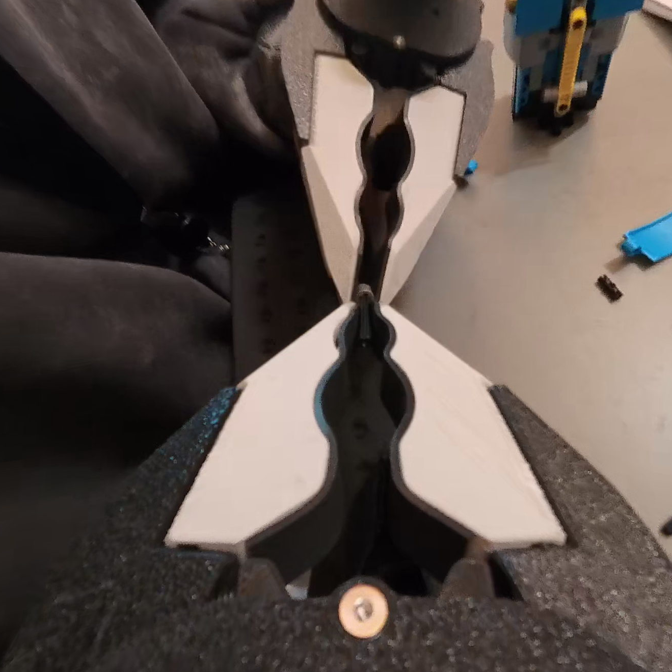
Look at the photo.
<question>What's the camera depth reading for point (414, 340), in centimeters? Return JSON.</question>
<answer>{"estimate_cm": 11.0}</answer>
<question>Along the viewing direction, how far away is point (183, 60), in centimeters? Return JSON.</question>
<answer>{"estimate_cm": 30.4}</answer>
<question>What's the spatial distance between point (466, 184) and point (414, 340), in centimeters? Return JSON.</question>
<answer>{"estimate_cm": 22.1}</answer>
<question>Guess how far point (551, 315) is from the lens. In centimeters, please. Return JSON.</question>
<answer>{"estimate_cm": 22.5}</answer>
